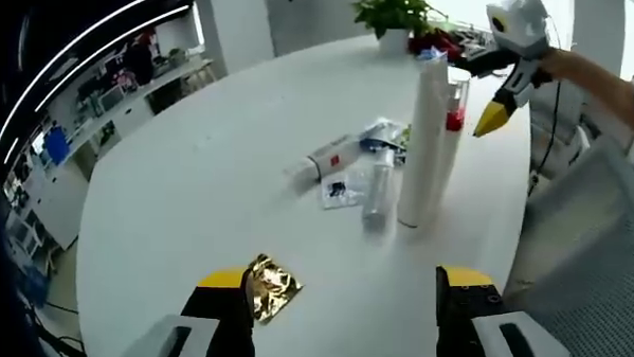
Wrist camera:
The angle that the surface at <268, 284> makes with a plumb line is 90°.
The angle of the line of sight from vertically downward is 48°.
